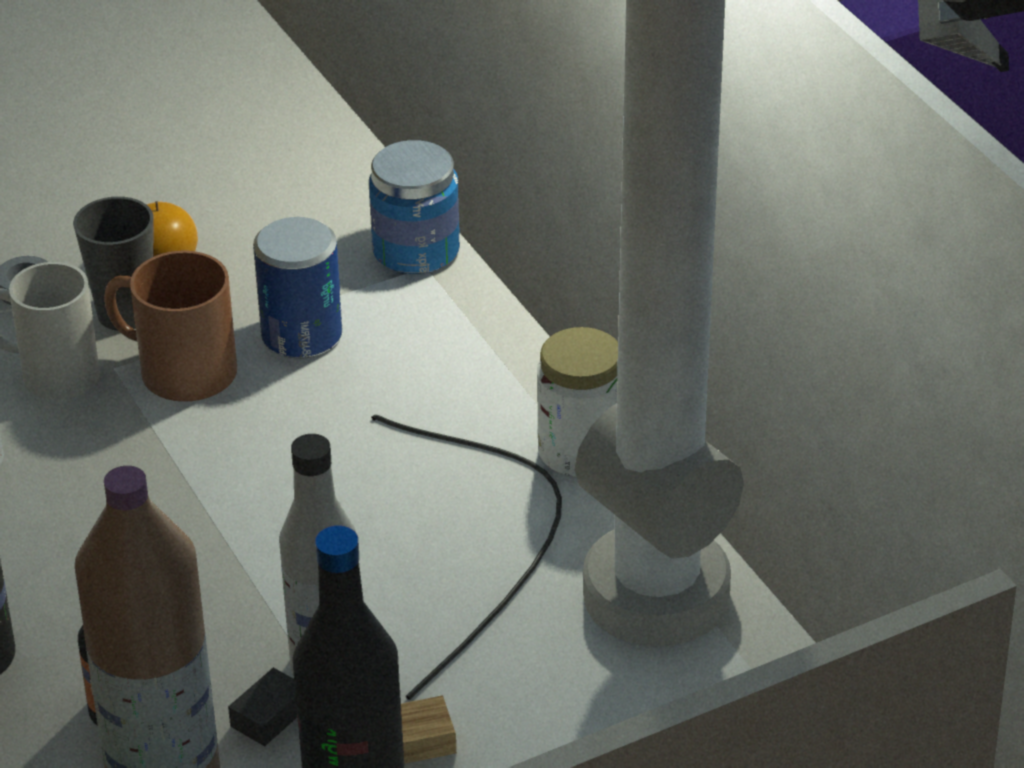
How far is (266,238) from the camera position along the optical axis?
2.683 meters

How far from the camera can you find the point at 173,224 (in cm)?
278.8

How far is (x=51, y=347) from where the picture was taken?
2.650 m

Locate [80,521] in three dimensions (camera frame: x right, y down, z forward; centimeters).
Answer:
(-36.6, 11.7, 256.5)

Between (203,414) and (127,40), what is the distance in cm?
61.1

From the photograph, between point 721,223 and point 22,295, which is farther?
point 721,223

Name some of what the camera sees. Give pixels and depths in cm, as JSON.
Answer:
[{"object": "block", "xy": [427, 729], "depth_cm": 234.0}]

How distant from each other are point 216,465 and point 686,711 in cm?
69.9

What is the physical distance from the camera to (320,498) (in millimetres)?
2297

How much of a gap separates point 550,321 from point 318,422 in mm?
755

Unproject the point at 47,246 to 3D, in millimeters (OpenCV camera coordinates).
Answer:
(-439, -130, 2862)

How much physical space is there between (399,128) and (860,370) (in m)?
1.022

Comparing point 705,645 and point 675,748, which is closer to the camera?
point 675,748

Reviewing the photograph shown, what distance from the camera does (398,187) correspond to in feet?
9.038

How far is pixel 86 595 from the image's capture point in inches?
85.43

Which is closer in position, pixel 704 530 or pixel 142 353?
pixel 704 530

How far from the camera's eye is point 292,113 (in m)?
3.024

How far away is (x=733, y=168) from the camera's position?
2.843m
